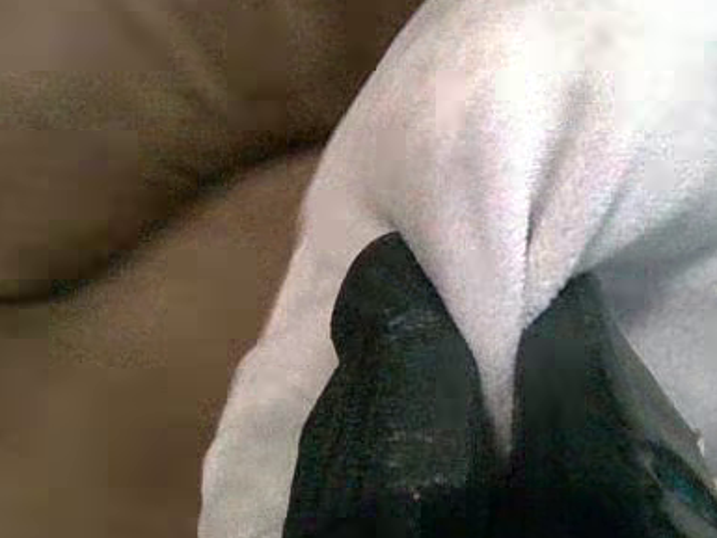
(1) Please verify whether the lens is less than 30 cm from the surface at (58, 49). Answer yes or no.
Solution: No
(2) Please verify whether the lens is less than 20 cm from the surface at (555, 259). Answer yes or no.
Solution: Yes
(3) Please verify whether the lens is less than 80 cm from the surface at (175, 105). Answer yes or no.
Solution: Yes
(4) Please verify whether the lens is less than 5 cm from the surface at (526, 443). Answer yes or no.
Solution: No
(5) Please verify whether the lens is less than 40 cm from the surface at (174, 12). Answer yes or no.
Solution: No
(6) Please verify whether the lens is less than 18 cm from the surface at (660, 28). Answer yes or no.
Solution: Yes
